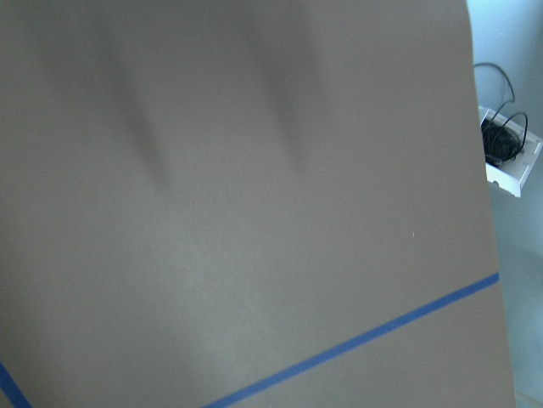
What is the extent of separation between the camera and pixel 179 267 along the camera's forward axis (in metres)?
0.294

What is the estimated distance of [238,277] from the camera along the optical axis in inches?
12.14

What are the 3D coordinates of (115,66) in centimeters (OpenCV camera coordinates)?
(-9.6, -8.3, 24.0)

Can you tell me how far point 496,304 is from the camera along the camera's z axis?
15.08 inches

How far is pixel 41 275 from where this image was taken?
0.272 m

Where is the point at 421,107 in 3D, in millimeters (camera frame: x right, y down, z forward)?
(113, -72, 295)

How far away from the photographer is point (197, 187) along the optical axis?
27.7 centimetres

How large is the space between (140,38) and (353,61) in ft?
0.461

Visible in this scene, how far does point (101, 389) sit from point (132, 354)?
4.0cm

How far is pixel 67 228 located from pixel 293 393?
0.244 metres

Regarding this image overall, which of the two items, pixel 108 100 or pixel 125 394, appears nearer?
pixel 108 100

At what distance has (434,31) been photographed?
10.90 inches

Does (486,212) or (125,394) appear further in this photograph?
(486,212)

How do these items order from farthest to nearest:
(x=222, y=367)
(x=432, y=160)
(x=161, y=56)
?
(x=222, y=367) > (x=432, y=160) > (x=161, y=56)

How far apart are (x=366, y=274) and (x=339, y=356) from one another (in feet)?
0.278

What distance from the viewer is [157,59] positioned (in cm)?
24.4

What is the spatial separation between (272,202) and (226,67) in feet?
0.331

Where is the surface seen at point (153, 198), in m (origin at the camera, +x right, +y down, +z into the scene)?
(-0.082, -0.003, 0.273)

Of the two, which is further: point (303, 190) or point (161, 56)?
point (303, 190)

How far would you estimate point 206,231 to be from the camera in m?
0.290

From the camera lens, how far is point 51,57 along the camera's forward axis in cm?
23.1

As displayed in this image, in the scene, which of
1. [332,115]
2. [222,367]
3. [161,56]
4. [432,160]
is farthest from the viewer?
[222,367]

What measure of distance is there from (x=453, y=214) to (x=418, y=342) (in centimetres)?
13.1
